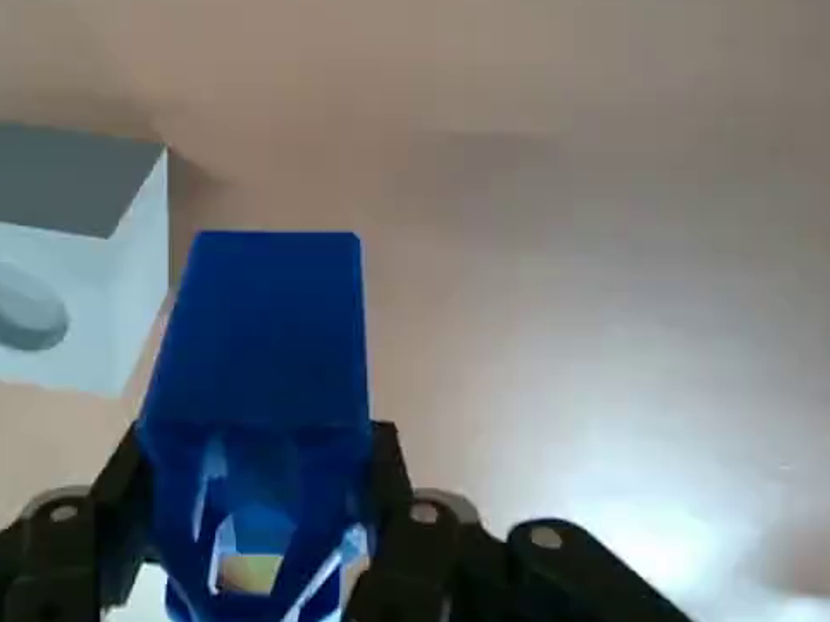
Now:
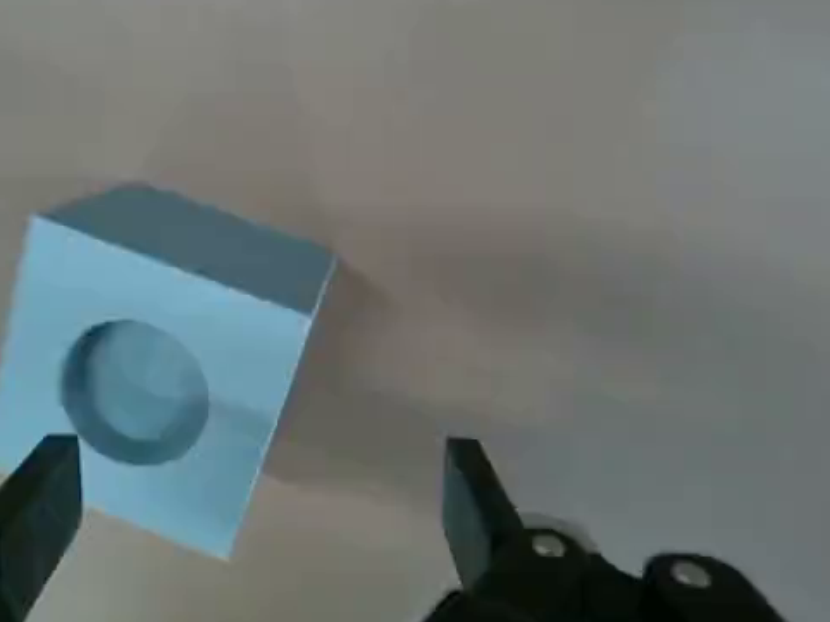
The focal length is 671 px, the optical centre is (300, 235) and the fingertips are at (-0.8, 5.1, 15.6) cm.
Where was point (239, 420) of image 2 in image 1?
[90, 315]
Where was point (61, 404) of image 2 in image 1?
out of view
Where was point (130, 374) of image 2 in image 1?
[14, 287]
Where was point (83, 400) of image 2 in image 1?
out of view
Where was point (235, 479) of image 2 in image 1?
[104, 350]
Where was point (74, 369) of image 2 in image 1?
out of view
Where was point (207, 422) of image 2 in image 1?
[69, 319]
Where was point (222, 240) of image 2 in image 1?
[53, 171]
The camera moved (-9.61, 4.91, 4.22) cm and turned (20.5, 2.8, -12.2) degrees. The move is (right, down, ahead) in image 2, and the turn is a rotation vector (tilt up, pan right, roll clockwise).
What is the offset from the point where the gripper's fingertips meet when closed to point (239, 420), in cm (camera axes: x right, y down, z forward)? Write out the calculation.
Same point in image 1: (90, 315)
Lens distortion: small
With the camera's turn undone = (90, 315) rotated by (-20.5, -2.8, 12.2) degrees = (-12, 524)
Shift in x = -12 - 239 = -251 px
Pixels from centre = -12 - 300 = -312 px
Depth = (focal length * move right - pixels from centre * move ahead) / shift = (671 * (-9.61) - (-312) * 4.22) / (-251) = (-6448.31 - (-1316.64)) / (-251) = -5131.67 / (-251) = 20.4 cm
Right of the camera = (x - centre x) * depth / focal length = (239 - 300) * 20.4 / 671 = -1.9 cm
Down from the camera = (y - centre y) * depth / focal length = (420 - 235) * 20.4 / 671 = 5.6 cm
Offset = (right, down, depth) - fingertips = (-1.9, 5.6, 20.4) - (-0.8, 5.1, 15.6) = (-1.1, 0.5, 4.8) cm
If I closed now, would that point be between the fingertips? no
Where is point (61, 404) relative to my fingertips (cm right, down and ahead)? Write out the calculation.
Same point in image 1: out of view, so can't triangulate
Depth by eye: about 21.3 cm
Right of the camera = (x - centre x) * depth / focal length = (61 - 300) * 21.3 / 671 = -7.6 cm
Down from the camera = (y - centre y) * depth / focal length = (404 - 235) * 21.3 / 671 = 5.4 cm
Offset = (right, down, depth) - fingertips = (-7.6, 5.4, 21.3) - (-0.8, 5.1, 15.6) = (-6.8, 0.3, 5.7) cm
If I closed now, would that point be between the fingertips? no
